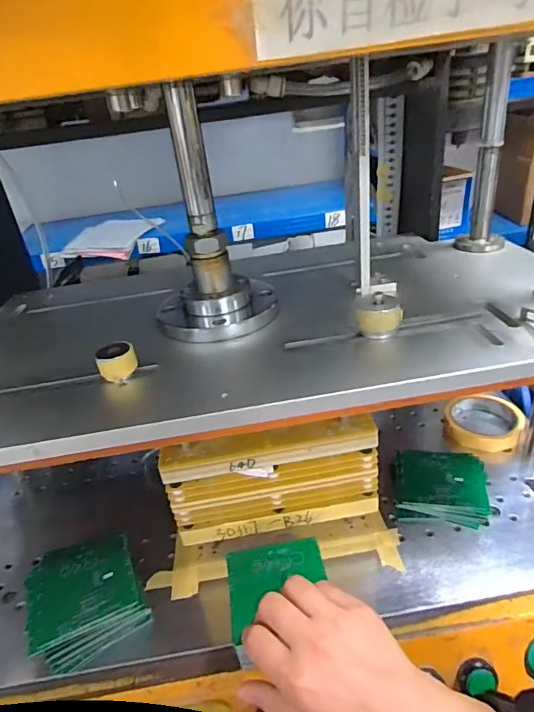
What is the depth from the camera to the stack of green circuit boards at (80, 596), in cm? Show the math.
Edges: (28, 654), (151, 609)
Physical span parallel to the image plane ≈ 12.2 cm
Span in pixels = √((151 - 28)² + (654 - 609)²) = 131 px
Focal length ≈ 460 px
Distance from the camera = focal length × physical span / span in pixels = 460 × 12.2 / 131 = 42.8 cm
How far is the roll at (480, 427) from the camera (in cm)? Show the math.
Edges: (444, 423), (526, 423)
Physical span parallel to the image plane ≈ 10.6 cm
Span in pixels = 526 - 444 = 82 px
Distance from the camera = focal length × physical span / span in pixels = 460 × 10.6 / 82 = 59.5 cm
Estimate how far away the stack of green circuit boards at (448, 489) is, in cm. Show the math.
Edges: (393, 491), (487, 491)
Physical span parallel to the image plane ≈ 10.5 cm
Span in pixels = 487 - 393 = 94 px
Distance from the camera = focal length × physical span / span in pixels = 460 × 10.5 / 94 = 51.4 cm
